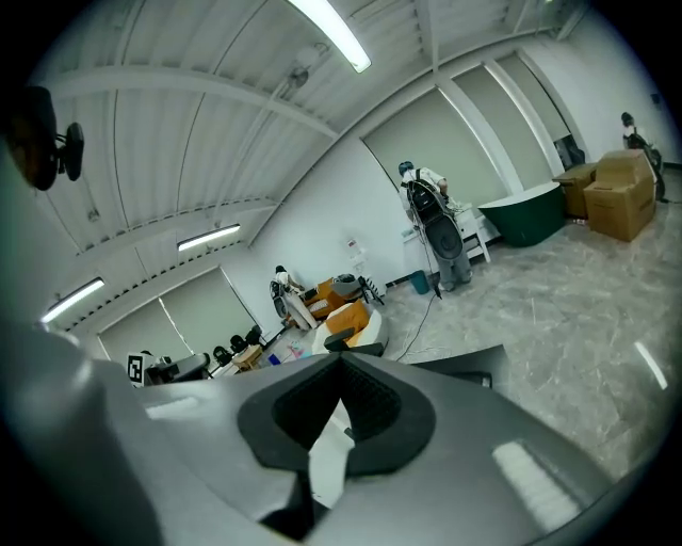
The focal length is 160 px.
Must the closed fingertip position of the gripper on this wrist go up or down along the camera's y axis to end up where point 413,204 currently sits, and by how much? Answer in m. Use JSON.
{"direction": "up", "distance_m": 0.759}

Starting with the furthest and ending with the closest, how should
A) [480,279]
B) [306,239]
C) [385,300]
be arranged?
[306,239] > [385,300] > [480,279]

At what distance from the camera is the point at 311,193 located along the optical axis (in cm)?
305.5

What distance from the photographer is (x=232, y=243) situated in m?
4.27

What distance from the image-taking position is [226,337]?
11.751 ft

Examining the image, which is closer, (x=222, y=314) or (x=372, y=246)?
(x=372, y=246)

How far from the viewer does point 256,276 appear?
459.4 centimetres

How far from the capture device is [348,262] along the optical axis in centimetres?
327.8

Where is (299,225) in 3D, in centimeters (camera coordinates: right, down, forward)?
(-87.1, -107.2, 347.2)

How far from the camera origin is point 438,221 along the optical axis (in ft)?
4.75

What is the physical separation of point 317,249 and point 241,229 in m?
2.23

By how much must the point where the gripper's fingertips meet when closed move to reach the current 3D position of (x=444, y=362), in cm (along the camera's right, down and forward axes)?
(28.2, 17.7, 23.7)

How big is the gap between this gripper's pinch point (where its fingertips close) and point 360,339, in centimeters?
167.5

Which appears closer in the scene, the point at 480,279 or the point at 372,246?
the point at 480,279

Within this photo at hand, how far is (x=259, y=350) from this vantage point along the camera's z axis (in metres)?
2.80

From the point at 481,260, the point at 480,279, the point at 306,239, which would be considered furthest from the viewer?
the point at 306,239

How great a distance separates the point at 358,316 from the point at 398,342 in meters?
0.54

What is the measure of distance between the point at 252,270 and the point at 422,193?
15.529ft

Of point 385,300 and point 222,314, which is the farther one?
point 222,314

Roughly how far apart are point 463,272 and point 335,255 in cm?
233.8

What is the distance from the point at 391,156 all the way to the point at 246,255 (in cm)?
457.4

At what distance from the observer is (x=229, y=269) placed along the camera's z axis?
4.09 meters

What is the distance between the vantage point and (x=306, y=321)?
359.2 cm

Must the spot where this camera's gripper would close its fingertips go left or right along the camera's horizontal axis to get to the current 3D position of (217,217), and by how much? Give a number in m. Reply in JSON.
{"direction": "left", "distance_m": 2.084}

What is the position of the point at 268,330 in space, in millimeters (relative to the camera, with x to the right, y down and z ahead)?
(-2090, 1668, 4394)

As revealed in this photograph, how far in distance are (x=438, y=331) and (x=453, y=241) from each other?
3.010 ft

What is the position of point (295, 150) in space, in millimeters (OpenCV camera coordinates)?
(-734, -2083, 2306)
